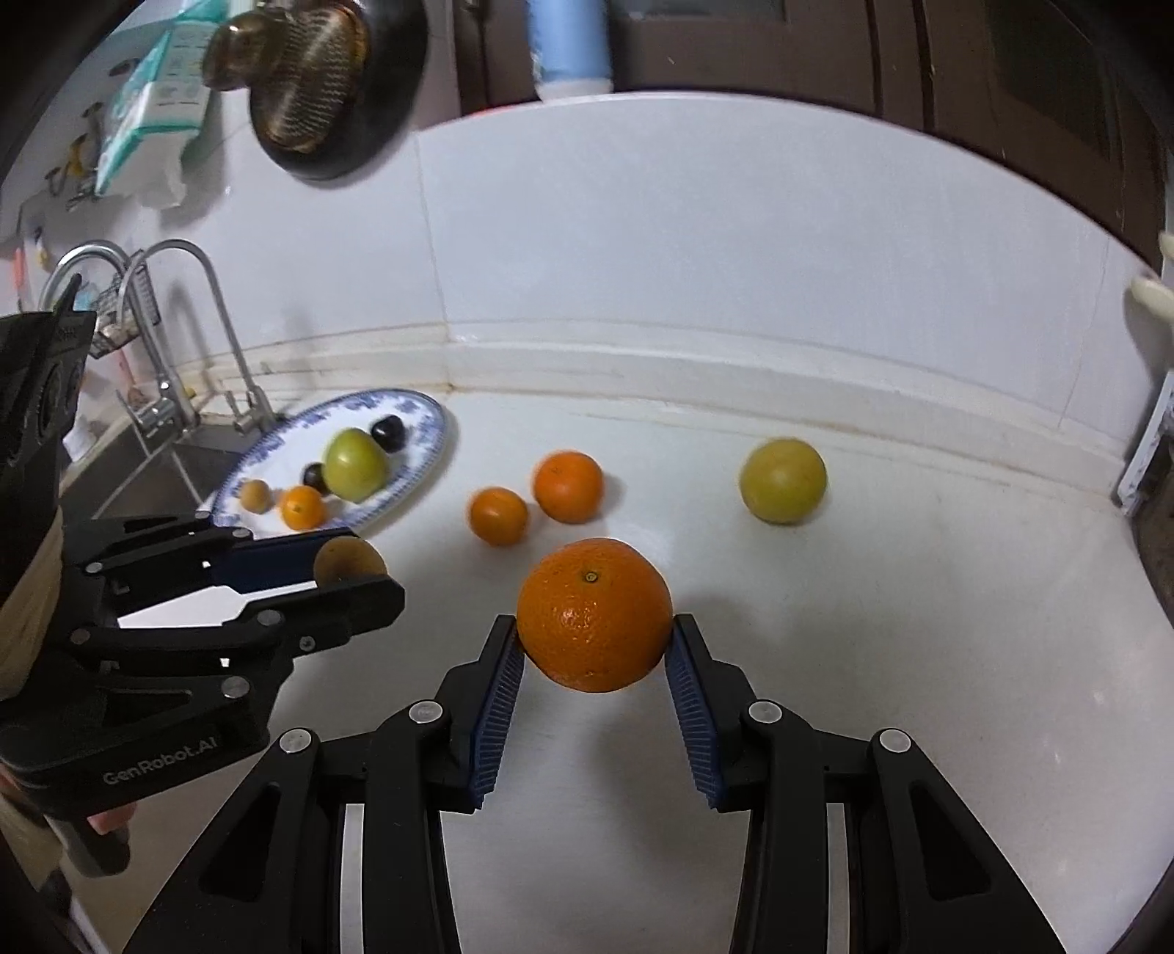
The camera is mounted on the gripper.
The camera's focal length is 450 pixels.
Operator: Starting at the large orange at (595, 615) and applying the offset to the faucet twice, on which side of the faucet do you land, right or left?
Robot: left
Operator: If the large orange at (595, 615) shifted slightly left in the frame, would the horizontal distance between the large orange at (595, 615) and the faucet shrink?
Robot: yes
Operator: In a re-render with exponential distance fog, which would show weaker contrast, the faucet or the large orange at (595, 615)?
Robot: the faucet
